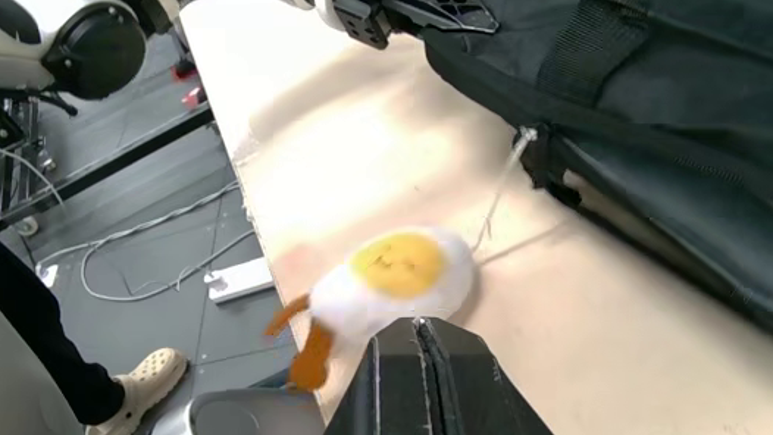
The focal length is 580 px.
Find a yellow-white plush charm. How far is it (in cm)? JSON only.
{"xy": [415, 272], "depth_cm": 28.1}
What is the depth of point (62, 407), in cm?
29.1
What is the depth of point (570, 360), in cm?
26.4
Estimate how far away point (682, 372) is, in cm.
24.2
